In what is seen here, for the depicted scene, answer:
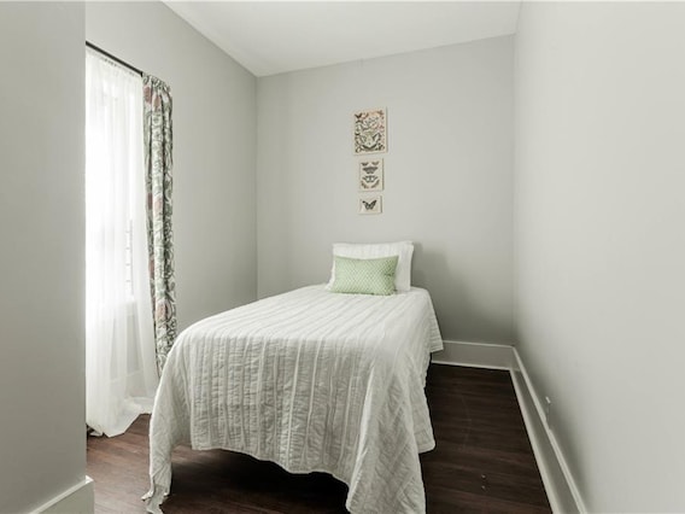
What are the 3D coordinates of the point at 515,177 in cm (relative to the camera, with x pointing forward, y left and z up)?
(308, -138, 63)

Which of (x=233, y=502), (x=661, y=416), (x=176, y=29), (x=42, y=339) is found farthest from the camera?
(x=176, y=29)

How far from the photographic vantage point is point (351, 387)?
1411 millimetres

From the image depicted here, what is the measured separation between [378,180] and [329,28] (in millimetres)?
1296

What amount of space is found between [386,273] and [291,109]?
2.04m

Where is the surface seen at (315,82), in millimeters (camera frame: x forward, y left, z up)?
(3702, 274, 1719)

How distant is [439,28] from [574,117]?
216cm

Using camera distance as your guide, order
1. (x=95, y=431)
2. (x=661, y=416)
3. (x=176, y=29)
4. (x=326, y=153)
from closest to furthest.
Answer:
(x=661, y=416), (x=95, y=431), (x=176, y=29), (x=326, y=153)

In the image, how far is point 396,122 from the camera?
345 cm

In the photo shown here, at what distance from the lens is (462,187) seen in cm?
330

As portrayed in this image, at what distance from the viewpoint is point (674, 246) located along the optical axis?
2.28 feet

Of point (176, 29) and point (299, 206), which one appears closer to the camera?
point (176, 29)

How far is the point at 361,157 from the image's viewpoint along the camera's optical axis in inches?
139

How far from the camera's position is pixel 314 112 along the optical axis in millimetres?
3710

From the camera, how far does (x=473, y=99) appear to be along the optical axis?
10.7ft

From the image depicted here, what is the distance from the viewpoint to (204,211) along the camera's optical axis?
3.10 meters

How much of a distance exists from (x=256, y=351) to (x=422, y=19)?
9.19 ft

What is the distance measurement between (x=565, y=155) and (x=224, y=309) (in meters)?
2.82

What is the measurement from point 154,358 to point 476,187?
2827mm

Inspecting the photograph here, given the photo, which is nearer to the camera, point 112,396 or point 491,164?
point 112,396

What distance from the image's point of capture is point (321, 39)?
3.19 meters

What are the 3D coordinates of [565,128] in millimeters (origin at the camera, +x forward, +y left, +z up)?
(1501, -861, 499)

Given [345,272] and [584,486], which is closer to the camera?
[584,486]
